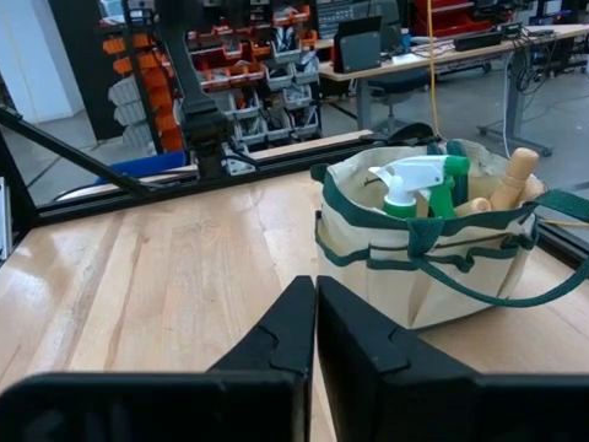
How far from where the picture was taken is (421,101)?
400.0cm

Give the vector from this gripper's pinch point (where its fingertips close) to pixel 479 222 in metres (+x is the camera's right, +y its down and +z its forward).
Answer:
(0.131, -0.018, 0.188)

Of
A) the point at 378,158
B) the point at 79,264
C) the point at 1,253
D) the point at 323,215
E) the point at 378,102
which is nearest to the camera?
the point at 323,215

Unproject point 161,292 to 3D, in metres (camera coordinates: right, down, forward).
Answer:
(-0.169, 0.091, 0.490)

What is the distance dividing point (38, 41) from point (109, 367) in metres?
5.607

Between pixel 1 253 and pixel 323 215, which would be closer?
pixel 323 215

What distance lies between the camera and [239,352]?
64mm

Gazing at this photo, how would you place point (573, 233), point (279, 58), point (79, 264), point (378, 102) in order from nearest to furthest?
point (573, 233) → point (79, 264) → point (279, 58) → point (378, 102)

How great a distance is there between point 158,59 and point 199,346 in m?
2.438

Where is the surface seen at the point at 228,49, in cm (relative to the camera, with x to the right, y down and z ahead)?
(-37.1, -96.2, 220.9)

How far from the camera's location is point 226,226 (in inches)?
24.69

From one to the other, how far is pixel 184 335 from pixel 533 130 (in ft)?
11.927

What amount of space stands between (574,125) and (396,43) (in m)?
1.724

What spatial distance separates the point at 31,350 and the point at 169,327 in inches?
6.19

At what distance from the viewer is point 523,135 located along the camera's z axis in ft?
10.581

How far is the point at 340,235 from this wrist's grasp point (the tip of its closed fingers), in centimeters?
23.4

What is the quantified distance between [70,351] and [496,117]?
3882 mm

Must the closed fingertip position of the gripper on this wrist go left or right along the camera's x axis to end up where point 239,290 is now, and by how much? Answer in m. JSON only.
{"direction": "left", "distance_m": 0.071}

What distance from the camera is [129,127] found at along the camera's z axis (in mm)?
2726

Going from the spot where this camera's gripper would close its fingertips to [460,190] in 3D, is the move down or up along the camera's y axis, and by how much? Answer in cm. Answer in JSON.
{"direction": "up", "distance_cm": 4.6}

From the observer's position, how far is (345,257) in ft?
1.085

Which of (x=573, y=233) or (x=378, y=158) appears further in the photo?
(x=573, y=233)

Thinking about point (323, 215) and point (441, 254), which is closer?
point (441, 254)

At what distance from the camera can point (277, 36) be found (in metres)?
2.186

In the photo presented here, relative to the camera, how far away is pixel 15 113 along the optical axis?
0.643 m

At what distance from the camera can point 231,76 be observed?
2.230m

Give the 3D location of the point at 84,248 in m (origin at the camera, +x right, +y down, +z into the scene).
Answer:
(-0.341, 0.045, 0.620)
